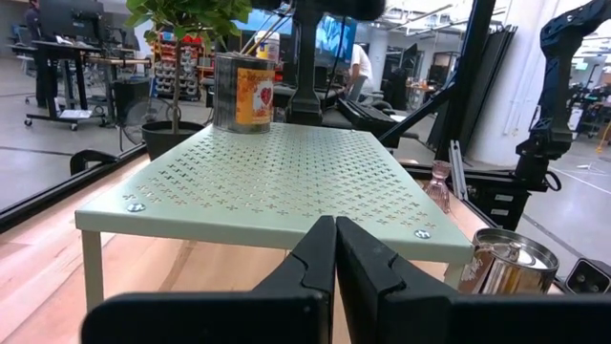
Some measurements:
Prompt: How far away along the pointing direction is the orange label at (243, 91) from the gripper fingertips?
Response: I'd say 29.3 centimetres.

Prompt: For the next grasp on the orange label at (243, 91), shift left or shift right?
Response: Left, I think.

